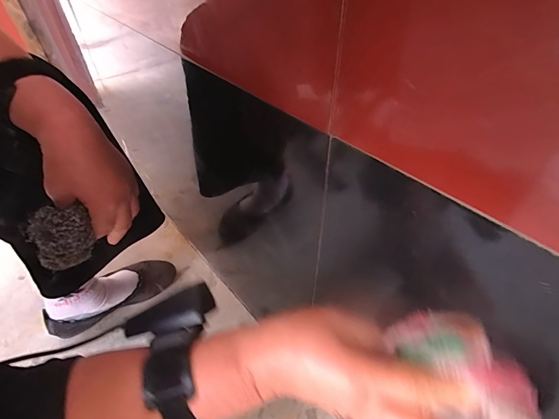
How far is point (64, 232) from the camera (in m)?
0.307
